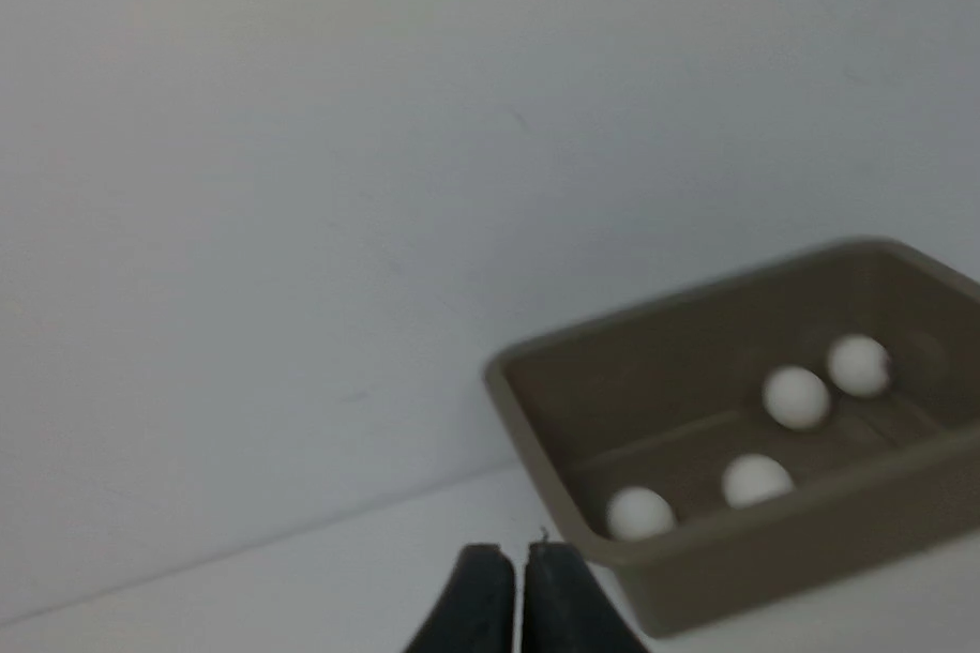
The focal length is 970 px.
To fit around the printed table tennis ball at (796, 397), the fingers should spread 4.1cm.
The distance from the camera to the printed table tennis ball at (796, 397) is 63.6cm.
